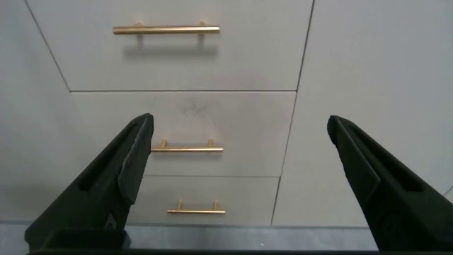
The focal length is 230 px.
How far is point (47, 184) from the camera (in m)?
0.618
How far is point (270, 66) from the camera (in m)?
0.378
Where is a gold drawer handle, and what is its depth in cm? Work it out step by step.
Position in the image: (139, 29)
Edges: (112, 28), (219, 27)
Size in pixels = √((219 - 112)² + (28 - 27)²) = 107 px
True size ≈ 14.6 cm
Depth = focal length × true size / size in pixels = 230 × 14.6 / 107 = 31.4 cm
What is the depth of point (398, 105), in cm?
42.8
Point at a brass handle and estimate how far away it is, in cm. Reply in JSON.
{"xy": [158, 149], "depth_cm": 47.9}
